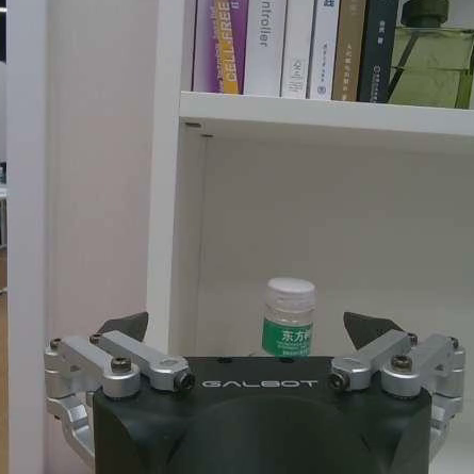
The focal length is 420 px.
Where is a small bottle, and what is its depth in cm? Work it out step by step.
Position in the image: (291, 297)
Edge pixels: (265, 315), (312, 319)
Span in the image = √((312 − 265)² + (319 − 315)²) = 47 px
Physical span ≈ 3.8 cm
Depth = focal length × physical span / span in the image = 420 × 3.8 / 47 = 34.0 cm
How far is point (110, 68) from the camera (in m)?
0.530
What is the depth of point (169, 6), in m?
0.284
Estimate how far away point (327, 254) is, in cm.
54.7
